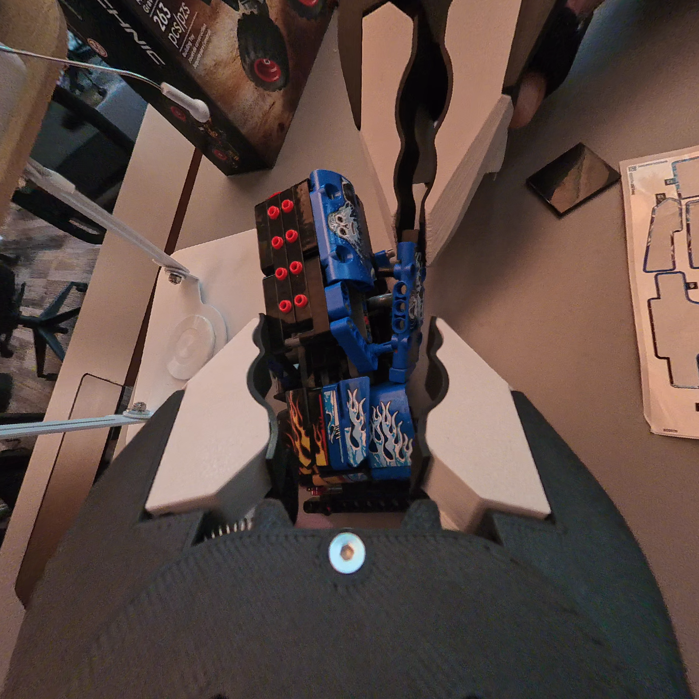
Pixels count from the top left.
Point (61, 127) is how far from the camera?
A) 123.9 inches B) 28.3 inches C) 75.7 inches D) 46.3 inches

B

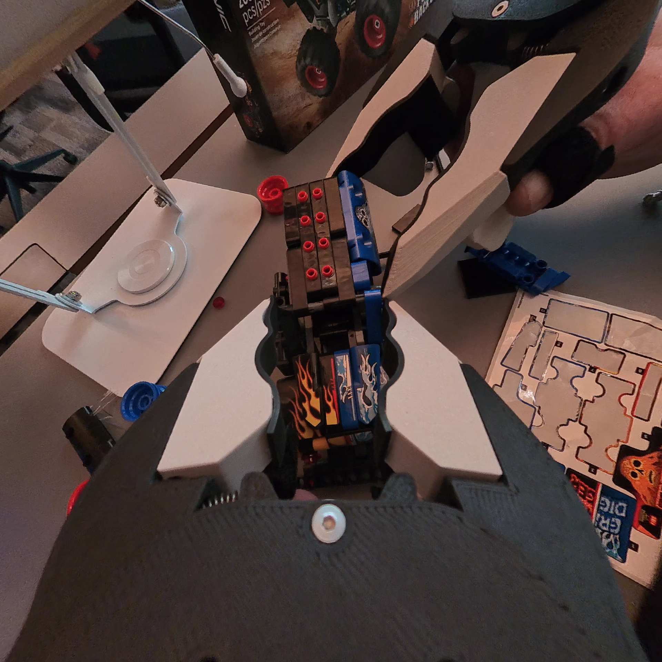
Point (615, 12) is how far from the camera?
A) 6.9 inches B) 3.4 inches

B

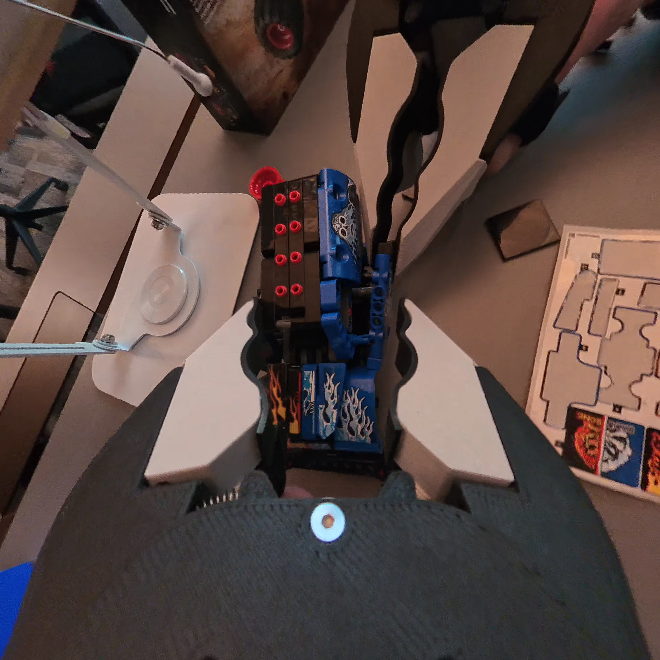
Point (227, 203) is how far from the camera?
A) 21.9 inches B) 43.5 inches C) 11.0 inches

C

